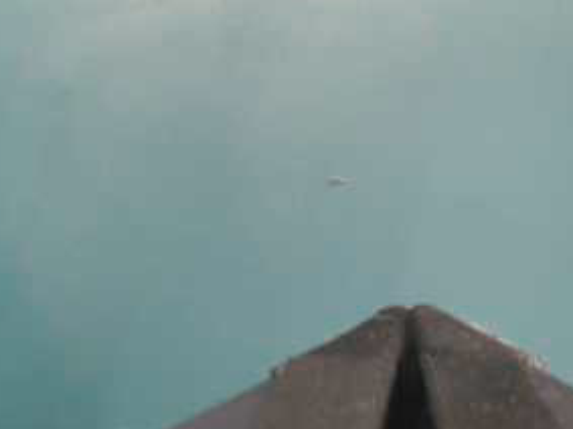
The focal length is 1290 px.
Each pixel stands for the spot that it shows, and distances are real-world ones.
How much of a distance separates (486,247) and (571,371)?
0.030 meters

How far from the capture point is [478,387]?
110 millimetres

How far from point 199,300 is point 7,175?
4.8cm

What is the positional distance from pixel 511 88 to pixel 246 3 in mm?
60

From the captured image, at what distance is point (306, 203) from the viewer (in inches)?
10.27

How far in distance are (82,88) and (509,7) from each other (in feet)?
0.309

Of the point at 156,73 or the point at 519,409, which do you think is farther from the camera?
the point at 156,73

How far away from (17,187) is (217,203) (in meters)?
0.040

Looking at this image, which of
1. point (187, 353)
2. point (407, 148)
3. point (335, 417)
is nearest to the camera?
point (335, 417)

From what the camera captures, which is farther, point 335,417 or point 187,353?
point 187,353

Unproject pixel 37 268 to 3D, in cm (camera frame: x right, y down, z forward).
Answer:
(-4.8, 1.0, 25.3)

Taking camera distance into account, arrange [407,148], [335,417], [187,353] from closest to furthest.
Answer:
[335,417]
[187,353]
[407,148]

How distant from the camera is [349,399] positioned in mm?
107

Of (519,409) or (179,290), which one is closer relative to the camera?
(519,409)

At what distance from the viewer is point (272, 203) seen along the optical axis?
0.855 ft

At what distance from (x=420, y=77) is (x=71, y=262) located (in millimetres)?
83

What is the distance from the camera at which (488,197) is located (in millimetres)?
262

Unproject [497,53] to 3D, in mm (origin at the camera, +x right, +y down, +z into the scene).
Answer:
(45, -35, 279)

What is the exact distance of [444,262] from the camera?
0.255 metres

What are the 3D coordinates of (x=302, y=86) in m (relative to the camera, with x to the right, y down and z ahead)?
(0.003, -0.027, 0.274)

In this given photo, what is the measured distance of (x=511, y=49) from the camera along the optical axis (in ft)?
0.916

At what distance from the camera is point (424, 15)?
28.3cm

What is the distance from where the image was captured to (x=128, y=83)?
0.273 metres
